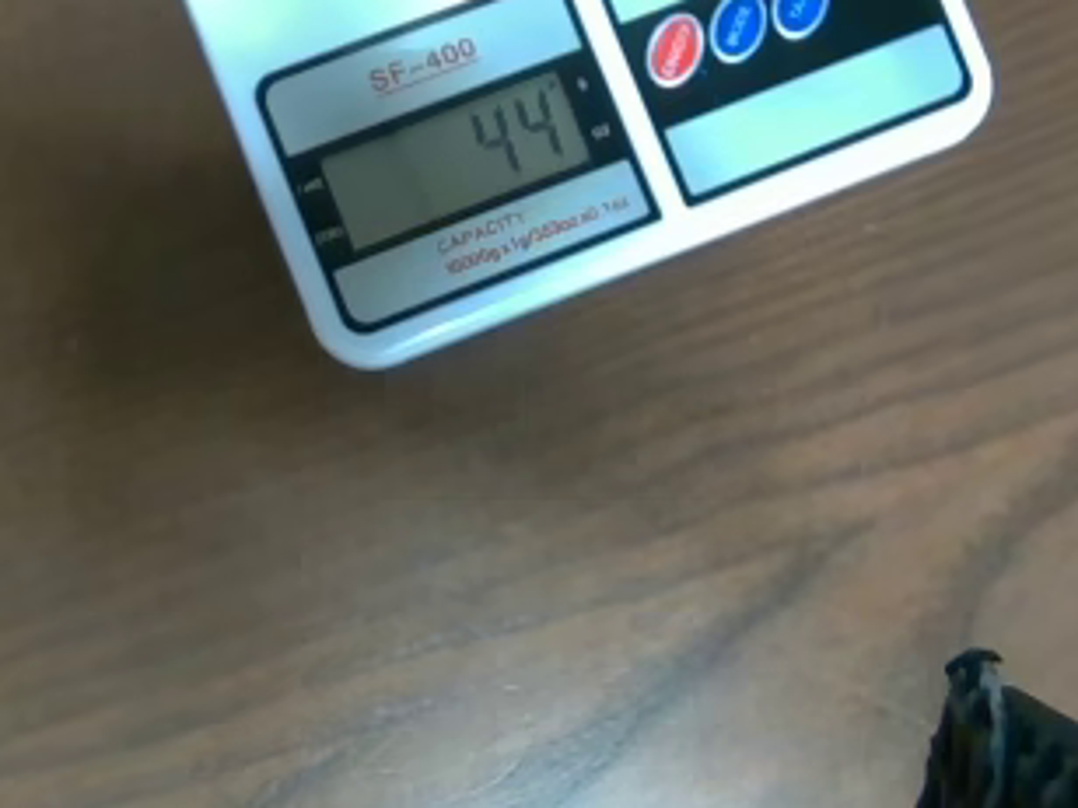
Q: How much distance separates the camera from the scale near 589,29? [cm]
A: The depth is 23.2 cm.
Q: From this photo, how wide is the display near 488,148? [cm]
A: 2.0 cm, roughly.
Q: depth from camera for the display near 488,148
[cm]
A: Its depth is about 22.7 cm.
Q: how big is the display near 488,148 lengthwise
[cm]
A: Roughly 5.0 cm.
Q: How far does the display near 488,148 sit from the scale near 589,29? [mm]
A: It's about 33 mm.
